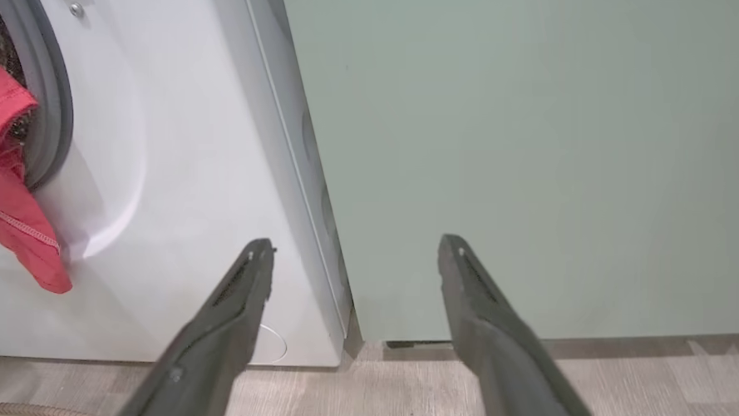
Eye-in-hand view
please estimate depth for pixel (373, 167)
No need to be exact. Around 30 centimeters.
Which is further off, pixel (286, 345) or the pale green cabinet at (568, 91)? Pixel (286, 345) is further.
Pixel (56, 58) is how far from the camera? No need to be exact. Its depth is about 27 centimeters.
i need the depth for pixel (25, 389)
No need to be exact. Its depth is about 57 centimeters.
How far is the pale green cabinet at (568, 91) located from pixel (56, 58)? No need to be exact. 36 centimeters or so.
